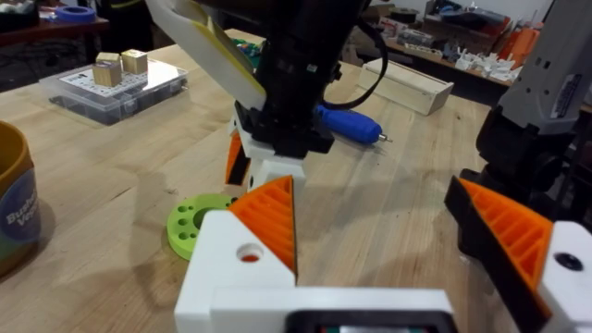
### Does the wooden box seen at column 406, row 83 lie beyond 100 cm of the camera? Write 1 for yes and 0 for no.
0

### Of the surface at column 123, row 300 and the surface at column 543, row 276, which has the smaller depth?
The surface at column 543, row 276

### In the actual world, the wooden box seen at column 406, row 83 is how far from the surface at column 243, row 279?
73.3 cm

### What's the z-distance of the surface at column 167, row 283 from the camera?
31.1 cm

